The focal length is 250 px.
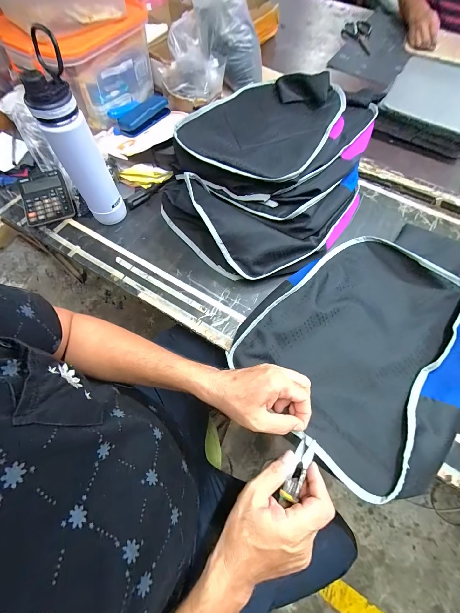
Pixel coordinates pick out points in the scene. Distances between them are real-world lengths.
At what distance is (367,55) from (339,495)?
1.668 meters

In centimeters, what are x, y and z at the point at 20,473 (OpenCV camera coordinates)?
(-15.3, 12.3, 18.1)

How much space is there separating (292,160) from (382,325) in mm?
361

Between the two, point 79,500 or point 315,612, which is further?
point 315,612

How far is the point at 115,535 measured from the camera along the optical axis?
21.7 centimetres

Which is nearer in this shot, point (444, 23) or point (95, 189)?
point (95, 189)

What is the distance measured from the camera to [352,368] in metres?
0.412

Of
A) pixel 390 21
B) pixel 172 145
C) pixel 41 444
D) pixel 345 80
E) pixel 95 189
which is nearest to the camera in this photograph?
pixel 41 444

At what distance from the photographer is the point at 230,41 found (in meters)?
0.648

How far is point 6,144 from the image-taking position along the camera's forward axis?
691 mm

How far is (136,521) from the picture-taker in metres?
0.236

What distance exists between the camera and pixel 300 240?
50.6cm

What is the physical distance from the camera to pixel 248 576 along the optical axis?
26.3cm

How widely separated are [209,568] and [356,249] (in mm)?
542

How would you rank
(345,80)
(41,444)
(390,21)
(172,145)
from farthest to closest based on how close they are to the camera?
(390,21), (345,80), (172,145), (41,444)

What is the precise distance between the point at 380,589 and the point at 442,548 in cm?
28.6

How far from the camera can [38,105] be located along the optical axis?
36.6cm

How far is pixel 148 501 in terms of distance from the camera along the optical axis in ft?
0.839

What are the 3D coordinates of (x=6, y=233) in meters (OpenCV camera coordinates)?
(-0.940, -0.307, 1.033)

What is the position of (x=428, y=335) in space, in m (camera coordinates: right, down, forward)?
(0.355, 0.052, 0.439)

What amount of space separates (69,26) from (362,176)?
0.778 meters

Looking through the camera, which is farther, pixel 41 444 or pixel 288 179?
pixel 288 179

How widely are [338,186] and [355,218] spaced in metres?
0.102
